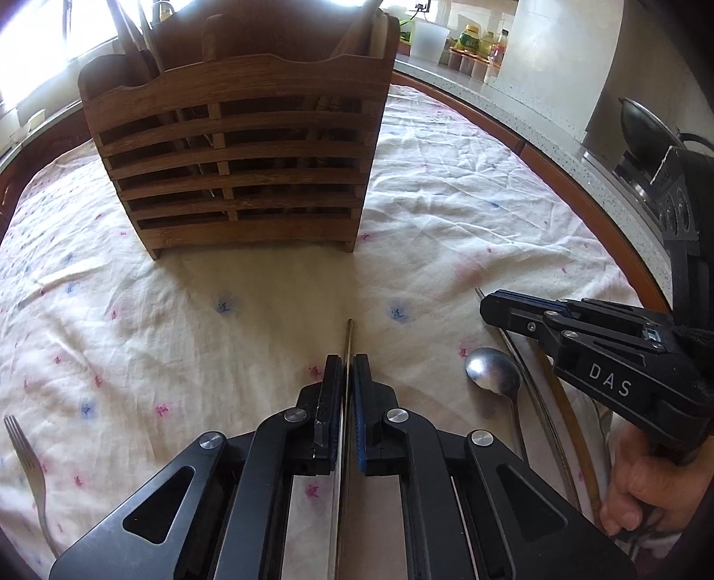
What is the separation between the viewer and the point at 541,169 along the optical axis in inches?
13.66

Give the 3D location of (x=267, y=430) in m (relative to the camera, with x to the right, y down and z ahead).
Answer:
(-0.022, 0.039, 0.069)

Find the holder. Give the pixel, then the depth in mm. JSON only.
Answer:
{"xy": [240, 147], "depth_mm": 106}

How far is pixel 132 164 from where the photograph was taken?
9.7 centimetres

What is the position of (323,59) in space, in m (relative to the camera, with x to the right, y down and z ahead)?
(-0.008, -0.091, 0.078)

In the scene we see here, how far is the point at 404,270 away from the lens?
0.169m

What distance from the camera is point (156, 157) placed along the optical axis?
0.099 metres

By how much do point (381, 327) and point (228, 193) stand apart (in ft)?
0.350

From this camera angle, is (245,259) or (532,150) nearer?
(245,259)

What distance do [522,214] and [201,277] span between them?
287 mm

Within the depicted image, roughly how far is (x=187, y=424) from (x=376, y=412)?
88mm

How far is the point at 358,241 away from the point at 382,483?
14.2cm

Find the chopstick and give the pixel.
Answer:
(347, 357)

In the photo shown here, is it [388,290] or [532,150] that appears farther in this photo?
[532,150]

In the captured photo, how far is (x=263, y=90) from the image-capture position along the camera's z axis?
86 mm

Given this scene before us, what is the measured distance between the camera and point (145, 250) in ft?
0.508

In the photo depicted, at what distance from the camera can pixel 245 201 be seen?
13.2 centimetres

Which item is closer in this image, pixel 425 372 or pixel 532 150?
pixel 425 372

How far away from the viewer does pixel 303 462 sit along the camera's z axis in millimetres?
64
